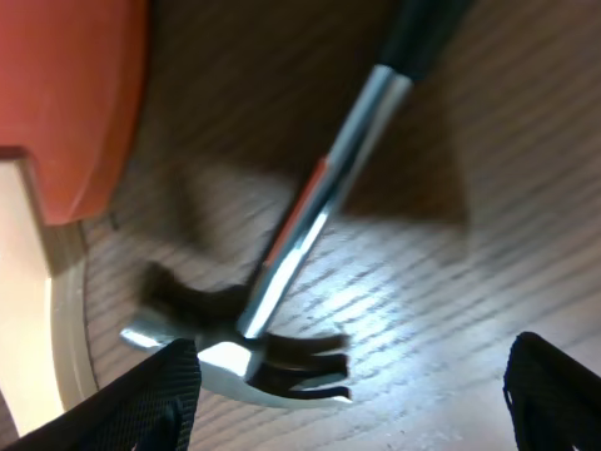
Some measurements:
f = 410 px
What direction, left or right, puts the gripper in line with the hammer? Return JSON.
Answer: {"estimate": "left"}
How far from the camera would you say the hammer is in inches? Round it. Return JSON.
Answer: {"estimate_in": 5}
